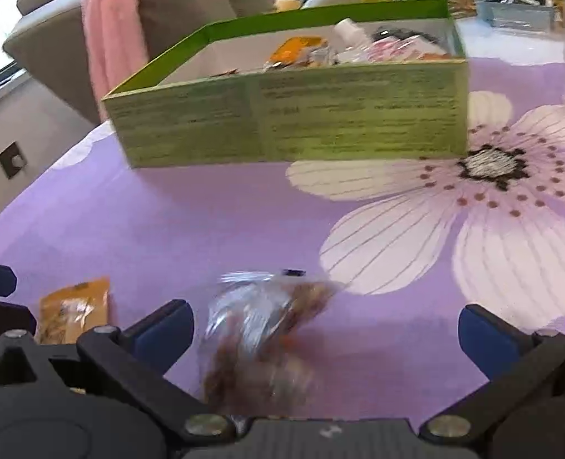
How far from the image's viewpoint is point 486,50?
2.086 ft

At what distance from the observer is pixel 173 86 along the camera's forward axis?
27.3 cm

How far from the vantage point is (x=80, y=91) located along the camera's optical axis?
32.01 inches

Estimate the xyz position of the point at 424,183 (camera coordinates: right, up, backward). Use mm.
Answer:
(85, 28, -239)

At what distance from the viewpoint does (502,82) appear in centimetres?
32.0

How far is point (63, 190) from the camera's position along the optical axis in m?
0.344

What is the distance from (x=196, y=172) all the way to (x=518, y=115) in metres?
0.253

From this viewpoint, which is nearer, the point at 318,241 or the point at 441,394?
the point at 441,394

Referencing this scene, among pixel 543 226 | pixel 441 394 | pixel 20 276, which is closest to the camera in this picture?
pixel 441 394

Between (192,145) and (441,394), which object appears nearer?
(441,394)

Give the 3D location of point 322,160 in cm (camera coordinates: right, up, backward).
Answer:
(2.7, 4.8, -28.2)

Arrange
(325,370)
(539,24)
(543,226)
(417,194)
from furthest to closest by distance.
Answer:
1. (539,24)
2. (417,194)
3. (543,226)
4. (325,370)

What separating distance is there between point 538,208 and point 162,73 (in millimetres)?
343

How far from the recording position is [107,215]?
29.3 cm

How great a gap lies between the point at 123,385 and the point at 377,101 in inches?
8.64

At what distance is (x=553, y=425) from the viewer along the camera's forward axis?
0.155ft

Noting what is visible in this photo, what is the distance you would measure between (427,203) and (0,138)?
122.4cm

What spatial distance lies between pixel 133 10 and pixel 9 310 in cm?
51.7

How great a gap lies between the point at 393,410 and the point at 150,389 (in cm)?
10.4

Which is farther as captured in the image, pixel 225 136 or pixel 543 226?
pixel 225 136

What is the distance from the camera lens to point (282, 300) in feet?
0.452

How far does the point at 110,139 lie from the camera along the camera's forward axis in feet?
1.323

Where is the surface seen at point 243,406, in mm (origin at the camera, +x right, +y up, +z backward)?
(-14, -59, -129)
